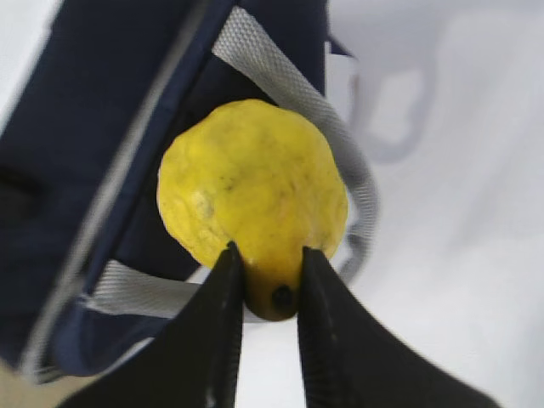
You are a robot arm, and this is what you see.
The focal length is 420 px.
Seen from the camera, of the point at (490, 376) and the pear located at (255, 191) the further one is the point at (490, 376).
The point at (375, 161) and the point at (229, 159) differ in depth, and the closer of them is the point at (229, 159).
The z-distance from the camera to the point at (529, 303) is 290 millimeters.
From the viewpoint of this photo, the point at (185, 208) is 125 millimeters away.
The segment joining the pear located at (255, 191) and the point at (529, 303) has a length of 262 millimeters.
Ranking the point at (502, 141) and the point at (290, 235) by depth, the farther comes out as the point at (502, 141).
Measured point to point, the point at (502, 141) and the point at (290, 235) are 252 millimeters apart.
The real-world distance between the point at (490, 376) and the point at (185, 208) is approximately 277 millimeters.
